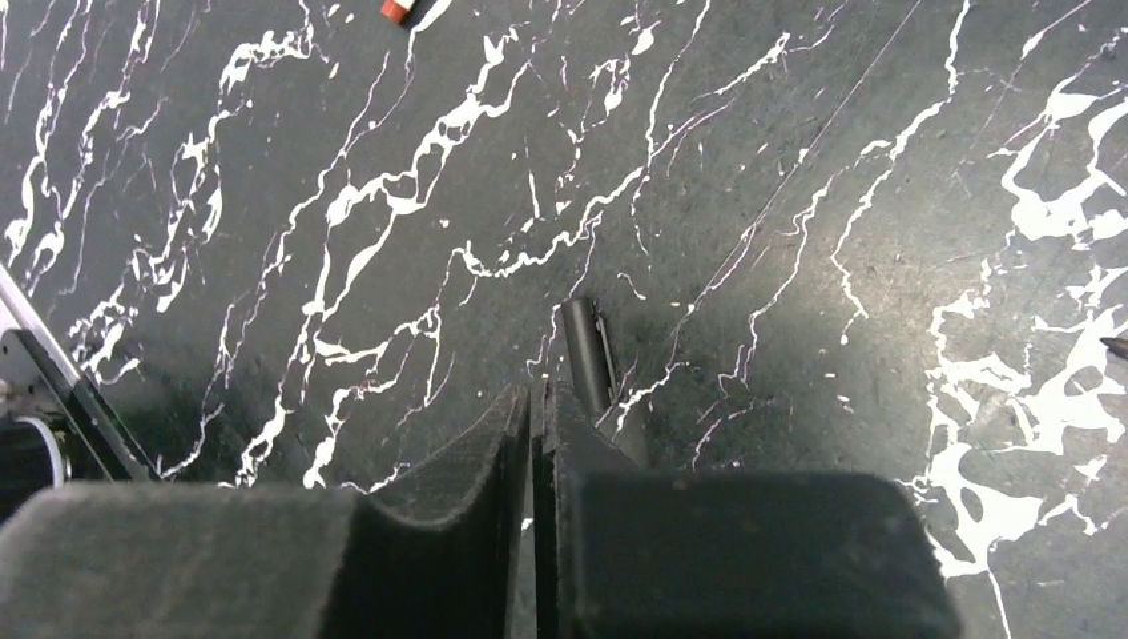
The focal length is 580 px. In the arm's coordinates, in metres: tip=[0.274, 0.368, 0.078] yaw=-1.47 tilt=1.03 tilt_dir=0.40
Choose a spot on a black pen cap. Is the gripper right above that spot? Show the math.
Black pen cap: at (587, 349)
Going straight down, the gripper lands at: (612, 385)
Error right in the picture: about -0.008 m
Error up in the picture: about 0.013 m
Picture right, in the arm's axes = (cos(yaw), sin(yaw)) = (cos(-1.47), sin(-1.47)) = (0.101, -0.995)
Picture up, in the arm's axes = (-sin(yaw), cos(yaw)) = (0.995, 0.101)
Move = error right * picture right + error up * picture up = -0.008 * (0.101, -0.995) + 0.013 * (0.995, 0.101) = (0.012, 0.009) m
Target = tip + move = (0.274, 0.368) + (0.012, 0.009) = (0.286, 0.377) m
Length of the move = sqrt(0.012^2 + 0.009^2) = 0.015 m
Lined up (within 0.02 m)? 0.015 < 0.02, so yes
